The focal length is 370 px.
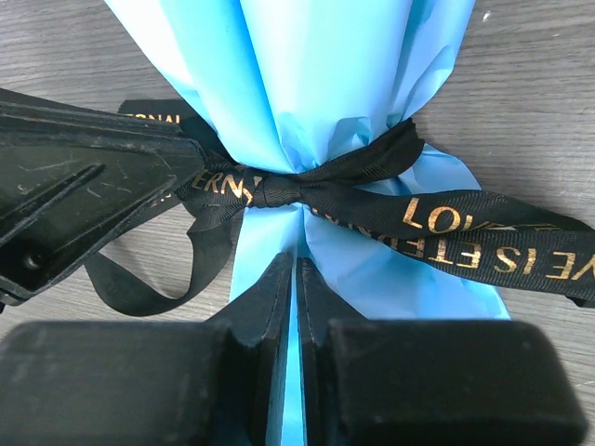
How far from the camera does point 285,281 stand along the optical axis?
0.375ft

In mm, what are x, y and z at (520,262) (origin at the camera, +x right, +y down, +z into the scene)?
(67, 12, 109)

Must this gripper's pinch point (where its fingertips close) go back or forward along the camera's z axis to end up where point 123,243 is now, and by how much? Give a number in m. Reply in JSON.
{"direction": "forward", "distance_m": 0.102}

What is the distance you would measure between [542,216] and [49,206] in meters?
0.161

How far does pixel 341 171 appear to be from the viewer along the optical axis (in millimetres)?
127

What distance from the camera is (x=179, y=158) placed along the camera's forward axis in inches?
5.33

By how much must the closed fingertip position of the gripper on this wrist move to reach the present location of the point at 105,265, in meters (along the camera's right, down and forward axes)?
(-0.132, 0.012, 0.103)

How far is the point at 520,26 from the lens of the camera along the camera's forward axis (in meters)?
0.139

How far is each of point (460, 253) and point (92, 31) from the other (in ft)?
0.778

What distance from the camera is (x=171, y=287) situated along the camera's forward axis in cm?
24.4

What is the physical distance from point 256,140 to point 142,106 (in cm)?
12.3

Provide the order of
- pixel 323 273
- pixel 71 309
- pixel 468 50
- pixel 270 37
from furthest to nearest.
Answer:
pixel 71 309 > pixel 468 50 > pixel 323 273 > pixel 270 37

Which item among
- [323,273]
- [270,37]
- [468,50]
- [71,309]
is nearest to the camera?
[270,37]

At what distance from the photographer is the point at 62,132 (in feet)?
0.379

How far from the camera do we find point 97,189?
0.129 meters

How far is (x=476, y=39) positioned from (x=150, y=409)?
0.552ft

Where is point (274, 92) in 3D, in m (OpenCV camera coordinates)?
(-0.008, -0.041, 0.113)

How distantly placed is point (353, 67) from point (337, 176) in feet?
0.118

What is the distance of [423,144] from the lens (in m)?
0.146

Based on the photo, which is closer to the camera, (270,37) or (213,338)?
(213,338)

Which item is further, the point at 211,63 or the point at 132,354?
the point at 211,63

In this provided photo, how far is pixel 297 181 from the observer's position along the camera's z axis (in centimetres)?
13.2

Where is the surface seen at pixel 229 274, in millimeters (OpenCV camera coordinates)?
(-42, 32, 221)

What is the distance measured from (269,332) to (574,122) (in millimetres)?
144

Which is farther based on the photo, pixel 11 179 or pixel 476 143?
pixel 476 143

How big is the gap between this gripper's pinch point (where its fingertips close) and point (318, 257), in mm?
25

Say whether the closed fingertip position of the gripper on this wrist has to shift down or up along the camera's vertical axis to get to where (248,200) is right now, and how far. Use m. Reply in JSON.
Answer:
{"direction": "up", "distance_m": 0.026}
